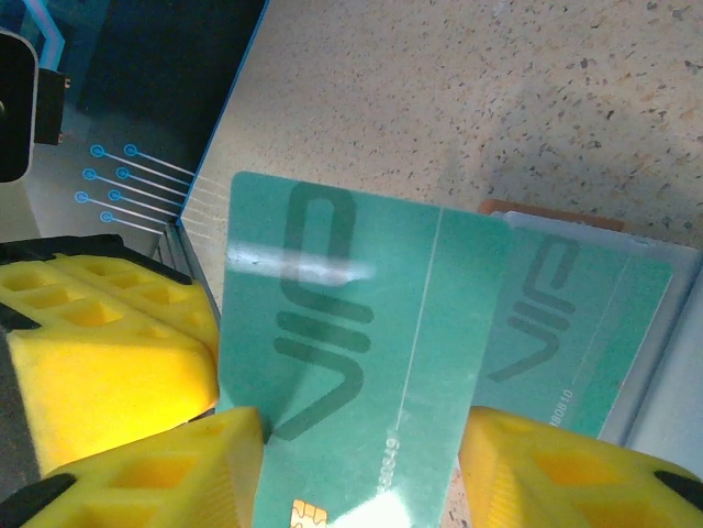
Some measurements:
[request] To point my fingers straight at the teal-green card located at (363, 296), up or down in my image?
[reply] Up.
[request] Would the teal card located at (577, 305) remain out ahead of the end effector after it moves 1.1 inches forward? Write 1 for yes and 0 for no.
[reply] 1
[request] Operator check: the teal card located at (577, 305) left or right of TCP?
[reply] Right.
